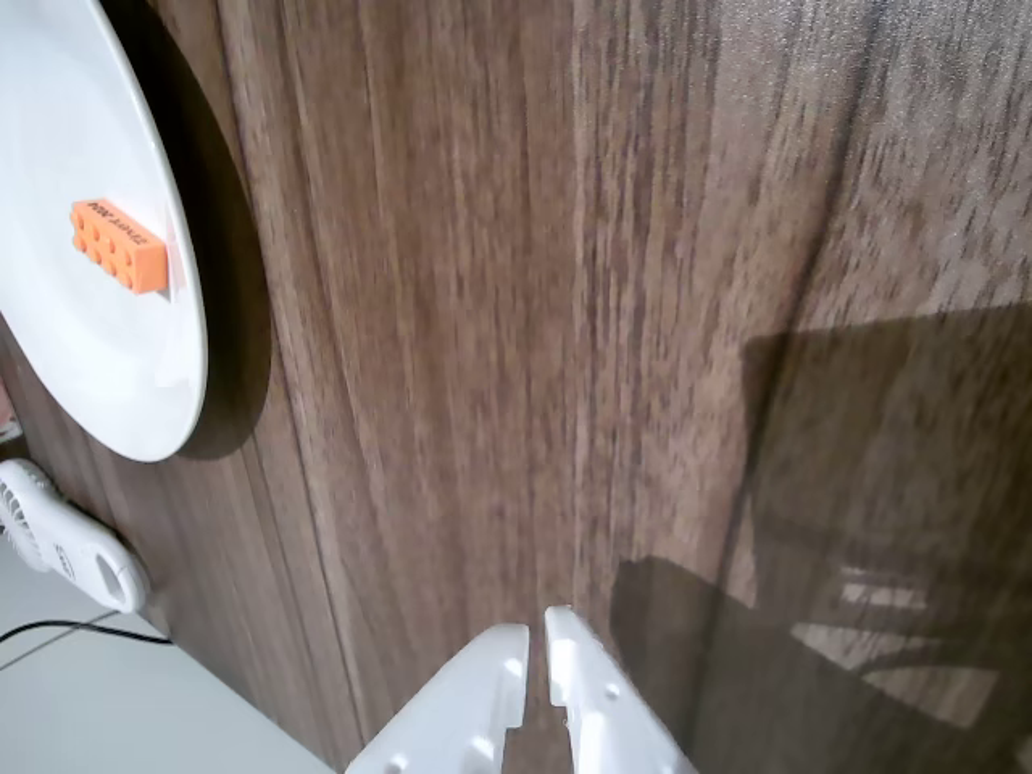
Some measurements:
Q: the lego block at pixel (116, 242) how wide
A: 0.8 inches
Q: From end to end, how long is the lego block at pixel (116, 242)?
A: 1.6 inches
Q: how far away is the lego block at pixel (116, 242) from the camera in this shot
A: 7.4 inches
